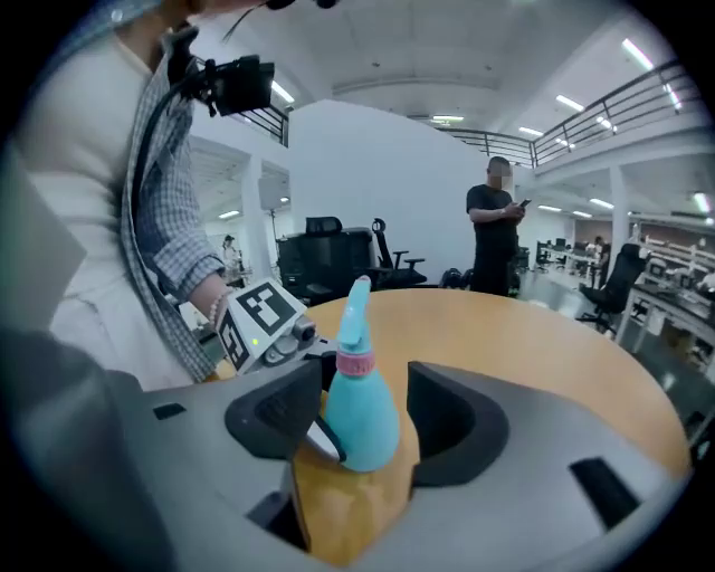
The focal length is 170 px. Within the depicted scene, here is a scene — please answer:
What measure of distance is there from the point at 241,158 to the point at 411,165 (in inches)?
114.60

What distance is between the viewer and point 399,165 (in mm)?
2366

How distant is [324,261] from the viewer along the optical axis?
5.156 feet

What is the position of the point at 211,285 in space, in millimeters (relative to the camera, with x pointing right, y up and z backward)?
(-212, -6, -194)

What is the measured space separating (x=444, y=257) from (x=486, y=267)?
145.4 centimetres

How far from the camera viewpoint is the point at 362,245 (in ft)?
7.30

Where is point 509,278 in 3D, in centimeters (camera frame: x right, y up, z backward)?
(128.4, 2.3, -117.3)

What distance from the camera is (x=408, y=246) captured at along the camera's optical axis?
8.698 feet

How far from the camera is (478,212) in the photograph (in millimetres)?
1094

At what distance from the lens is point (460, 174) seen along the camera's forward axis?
225.1cm

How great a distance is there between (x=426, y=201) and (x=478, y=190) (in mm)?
1412

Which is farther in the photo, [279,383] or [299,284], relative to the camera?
[299,284]

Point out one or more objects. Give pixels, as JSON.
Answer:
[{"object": "bottle", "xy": [360, 419]}]

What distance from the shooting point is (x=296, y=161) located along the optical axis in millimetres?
2662

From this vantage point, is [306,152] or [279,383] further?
[306,152]

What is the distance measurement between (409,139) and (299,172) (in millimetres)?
2009

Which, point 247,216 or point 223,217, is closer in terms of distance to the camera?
point 247,216

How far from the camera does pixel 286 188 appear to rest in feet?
10.19
